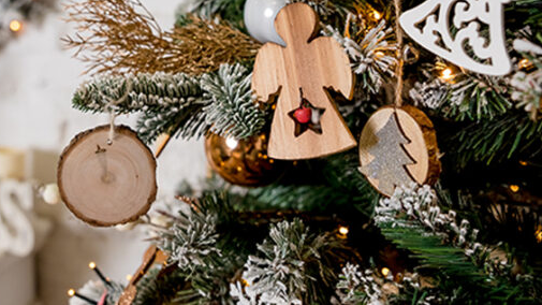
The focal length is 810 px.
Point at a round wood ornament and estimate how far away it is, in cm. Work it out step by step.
Position in the image: (107, 176)
Edge pixels: (71, 141), (144, 213)
Size in pixels = sqrt((144 - 71)^2 + (213 - 141)^2) = 103 px
Actual size ≈ 6.5 cm
Depth = focal length * actual size / size in pixels = 810 * 6.5 / 103 = 51.1 cm
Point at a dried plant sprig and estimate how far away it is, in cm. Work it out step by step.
Position in the image: (143, 35)
Edge pixels: (68, 18), (252, 57)
Size in pixels = sqrt((252 - 68)^2 + (57 - 18)^2) = 188 px
Actual size ≈ 12.9 cm
Depth = focal length * actual size / size in pixels = 810 * 12.9 / 188 = 55.6 cm
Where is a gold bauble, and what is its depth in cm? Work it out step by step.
Position in the image: (242, 159)
Edge pixels: (204, 146), (279, 172)
Size in pixels = sqrt((279 - 204)^2 + (172 - 146)^2) = 79 px
Actual size ≈ 6.2 cm
Depth = focal length * actual size / size in pixels = 810 * 6.2 / 79 = 63.6 cm
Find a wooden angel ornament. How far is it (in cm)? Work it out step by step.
Position in the image: (304, 88)
Edge pixels: (294, 3), (311, 157)
Size in pixels = sqrt((311 - 294)^2 + (157 - 3)^2) = 155 px
Actual size ≈ 9.2 cm
Depth = focal length * actual size / size in pixels = 810 * 9.2 / 155 = 48.1 cm
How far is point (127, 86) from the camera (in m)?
0.516
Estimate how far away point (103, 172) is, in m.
0.516
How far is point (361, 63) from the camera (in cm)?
47.6
